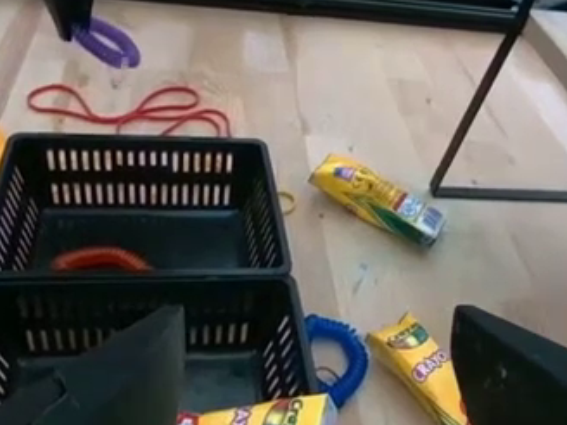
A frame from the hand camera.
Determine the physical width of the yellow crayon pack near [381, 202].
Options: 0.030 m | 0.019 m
0.030 m
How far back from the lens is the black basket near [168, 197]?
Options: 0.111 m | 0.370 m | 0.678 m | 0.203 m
0.370 m
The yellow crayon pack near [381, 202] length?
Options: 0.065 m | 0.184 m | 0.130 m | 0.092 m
0.092 m
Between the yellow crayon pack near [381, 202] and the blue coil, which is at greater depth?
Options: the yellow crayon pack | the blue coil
the yellow crayon pack
